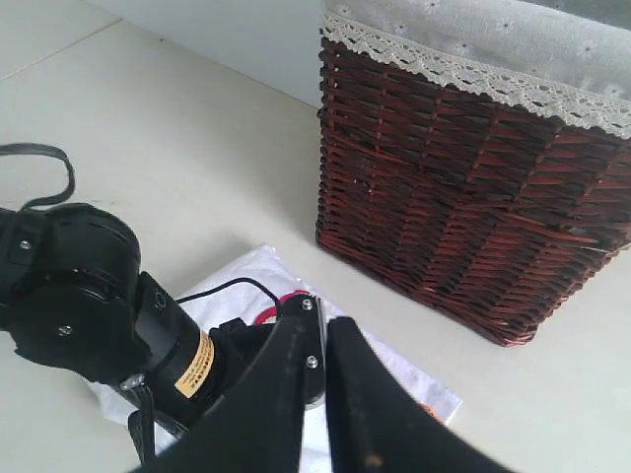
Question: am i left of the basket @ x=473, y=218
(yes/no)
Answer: Yes

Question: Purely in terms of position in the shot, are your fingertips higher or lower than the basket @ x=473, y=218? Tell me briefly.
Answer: In the shot, the fingertips appear lower than the basket @ x=473, y=218.

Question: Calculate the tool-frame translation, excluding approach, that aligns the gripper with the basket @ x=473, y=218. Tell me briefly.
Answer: Move 14.5 cm to the right and 7.8 cm down.

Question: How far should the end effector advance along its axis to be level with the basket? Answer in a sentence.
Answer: Along the tool axis, the basket sits beyond the tool tip by 29.8 cm.

